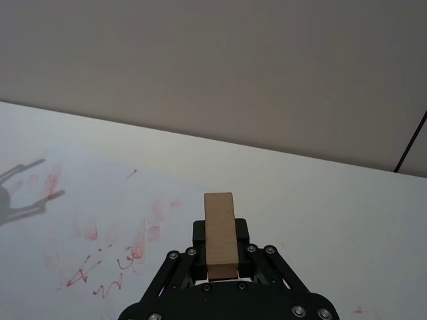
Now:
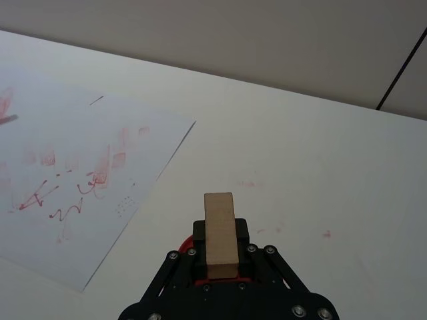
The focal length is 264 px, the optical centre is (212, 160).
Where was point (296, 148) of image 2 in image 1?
[319, 216]
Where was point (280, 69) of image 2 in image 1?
[298, 138]
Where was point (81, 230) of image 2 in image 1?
[121, 307]
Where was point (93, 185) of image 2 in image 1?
[131, 259]
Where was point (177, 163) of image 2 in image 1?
hidden
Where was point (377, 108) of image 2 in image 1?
[395, 170]
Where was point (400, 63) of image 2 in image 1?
[413, 132]
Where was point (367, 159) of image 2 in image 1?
[392, 226]
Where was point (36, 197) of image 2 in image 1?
[81, 273]
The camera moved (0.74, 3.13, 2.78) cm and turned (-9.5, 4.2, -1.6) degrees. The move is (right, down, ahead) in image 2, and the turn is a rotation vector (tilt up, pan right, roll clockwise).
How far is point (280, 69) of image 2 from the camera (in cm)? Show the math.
Match in image 1: (298, 138)
Lens distortion: small
Corrected for the turn = (298, 138) rotated by (9.5, -4.2, 1.6) degrees = (280, 96)
Parallax in y = 96 - 69 = 27 px
Pixels from centre = 96 - 160 = -64 px
Depth = (focal length · move down - pixels from centre · move ahead) / parallax = (264 · 3.13 - (-64) · 2.78) / 27 = (826.32 - (-177.92)) / 27 = 1004.24 / 27 = 37.2 cm
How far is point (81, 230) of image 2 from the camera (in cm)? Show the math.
Match in image 1: (121, 307)
Lens distortion: small
Corrected for the turn = (121, 307) rotated by (9.5, -4.2, 1.6) degrees = (103, 255)
Parallax in y = 255 - 230 = 25 px
Pixels from centre = 255 - 160 = 95 px
Depth = (focal length · move down - pixels from centre · move ahead) / parallax = (264 · 3.13 - 95 · 2.78) / 25 = (826.32 - 264.1) / 25 = 562.22 / 25 = 22.5 cm
